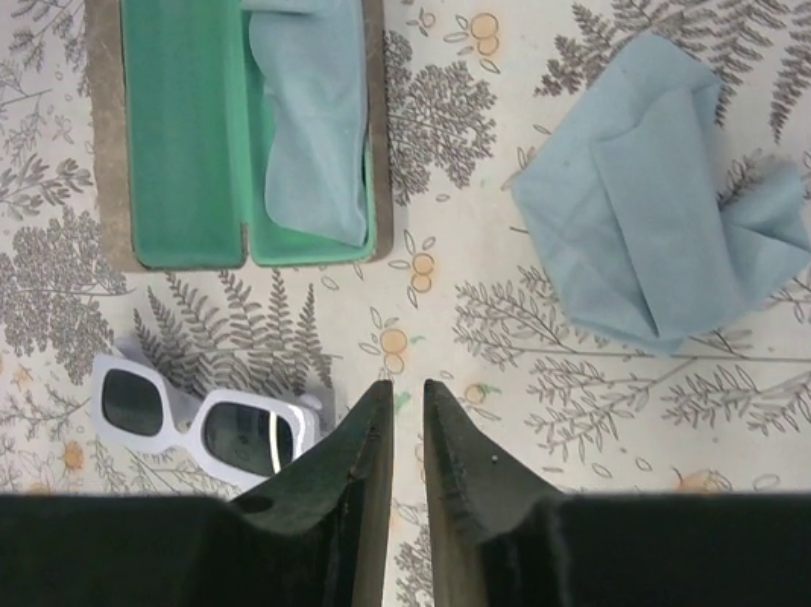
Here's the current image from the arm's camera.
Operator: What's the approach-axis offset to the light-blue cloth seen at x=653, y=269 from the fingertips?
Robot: Roughly 61 millimetres
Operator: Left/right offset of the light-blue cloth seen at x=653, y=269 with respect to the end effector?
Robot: Right by 84 millimetres
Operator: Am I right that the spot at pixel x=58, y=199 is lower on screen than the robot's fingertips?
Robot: No
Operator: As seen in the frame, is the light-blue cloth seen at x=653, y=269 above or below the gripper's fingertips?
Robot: Above
